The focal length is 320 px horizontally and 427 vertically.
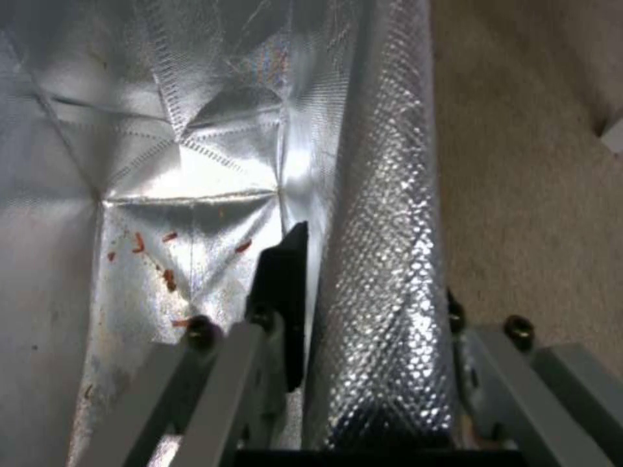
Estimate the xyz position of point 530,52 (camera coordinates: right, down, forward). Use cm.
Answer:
(36.4, -23.0, 52.4)

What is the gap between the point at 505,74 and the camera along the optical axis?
0.496 metres

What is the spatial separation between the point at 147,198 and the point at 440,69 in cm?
43.5

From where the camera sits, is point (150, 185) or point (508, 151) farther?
point (508, 151)

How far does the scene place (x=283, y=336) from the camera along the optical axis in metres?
0.098

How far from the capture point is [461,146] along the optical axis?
17.22 inches

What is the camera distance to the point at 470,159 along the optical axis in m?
0.431

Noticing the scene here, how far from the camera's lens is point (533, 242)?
39.4 cm

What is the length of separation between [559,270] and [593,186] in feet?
0.453

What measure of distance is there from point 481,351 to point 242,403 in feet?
0.216

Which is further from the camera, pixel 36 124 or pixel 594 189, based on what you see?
pixel 594 189

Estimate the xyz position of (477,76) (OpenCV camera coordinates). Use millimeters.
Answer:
(254, -186, 486)

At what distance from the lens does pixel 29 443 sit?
0.240 meters

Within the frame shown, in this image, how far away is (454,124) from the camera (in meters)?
0.450

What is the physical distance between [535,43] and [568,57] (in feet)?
0.183

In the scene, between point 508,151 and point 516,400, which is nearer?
point 516,400

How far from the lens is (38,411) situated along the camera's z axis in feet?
0.813
